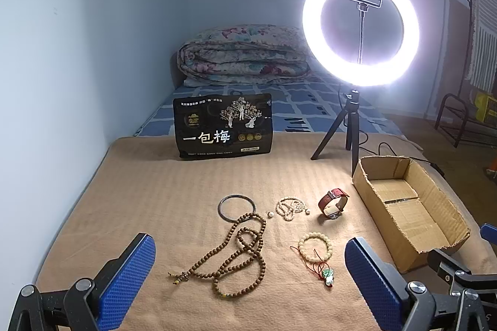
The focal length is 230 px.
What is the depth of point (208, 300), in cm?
28.3
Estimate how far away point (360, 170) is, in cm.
42.7
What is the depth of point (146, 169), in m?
0.530
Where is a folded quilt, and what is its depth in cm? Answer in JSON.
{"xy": [245, 54], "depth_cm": 107.4}
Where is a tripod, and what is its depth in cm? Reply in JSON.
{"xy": [359, 27], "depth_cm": 35.9}
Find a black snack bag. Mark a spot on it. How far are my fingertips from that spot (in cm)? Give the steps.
Where the fingertips would meet: at (247, 231), depth ≈ 13.1 cm
Black snack bag: at (223, 125), depth ≈ 54.0 cm
Ahead = object depth − fingertip depth = 54.0 − 13.1 = 40.9 cm
Right of the fingertips ≈ -5.7 cm
Down from the fingertips ≈ -14.4 cm
Distance = √(ahead² + right² + down²) = √(40.9² + (-5.7)² + (-14.4)²) = 43.7 cm
